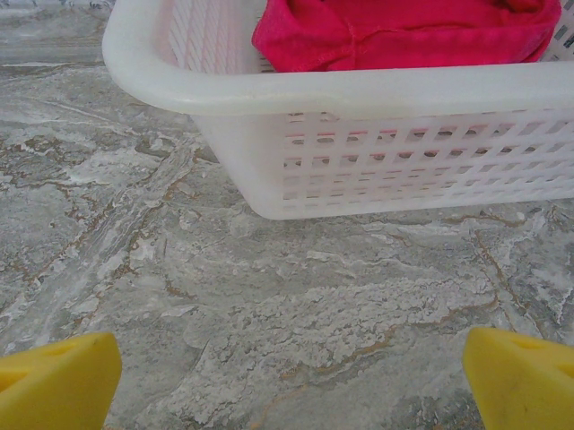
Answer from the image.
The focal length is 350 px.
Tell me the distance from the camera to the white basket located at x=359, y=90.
About 8.4 cm.
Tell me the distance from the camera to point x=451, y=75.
About 8.7 cm.
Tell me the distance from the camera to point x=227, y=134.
About 11.8 cm.
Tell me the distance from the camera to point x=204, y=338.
About 15.2 cm.
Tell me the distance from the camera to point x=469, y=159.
About 13.8 cm.
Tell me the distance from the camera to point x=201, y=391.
About 13.9 cm.
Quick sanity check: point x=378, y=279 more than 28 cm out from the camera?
No.
